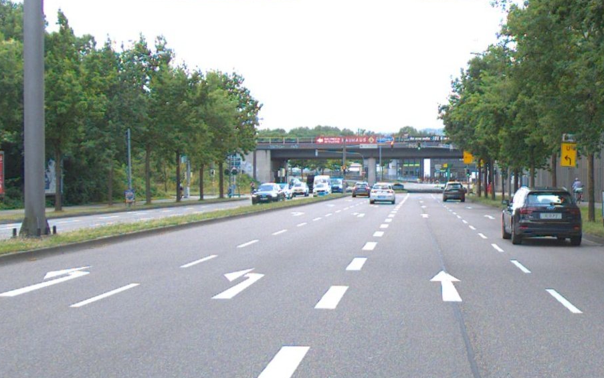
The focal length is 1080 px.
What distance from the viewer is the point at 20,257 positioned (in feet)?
65.9

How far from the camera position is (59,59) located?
61.8 metres

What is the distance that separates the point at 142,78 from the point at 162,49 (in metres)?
2.69

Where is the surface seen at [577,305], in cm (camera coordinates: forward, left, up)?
(1345, -349, -142)

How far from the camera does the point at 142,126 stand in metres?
72.7

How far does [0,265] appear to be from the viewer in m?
19.2

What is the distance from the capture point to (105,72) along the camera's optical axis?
70351mm

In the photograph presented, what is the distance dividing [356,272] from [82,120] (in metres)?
54.0

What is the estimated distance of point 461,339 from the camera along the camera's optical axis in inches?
409

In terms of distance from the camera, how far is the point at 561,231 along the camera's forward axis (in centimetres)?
2590

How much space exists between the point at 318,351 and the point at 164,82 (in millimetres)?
70680

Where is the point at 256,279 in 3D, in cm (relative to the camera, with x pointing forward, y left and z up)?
(1675, 68, -133)

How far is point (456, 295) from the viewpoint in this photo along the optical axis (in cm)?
1453

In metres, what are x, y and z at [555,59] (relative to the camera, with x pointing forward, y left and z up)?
(40.66, -9.69, 4.74)

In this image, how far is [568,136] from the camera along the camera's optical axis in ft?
136
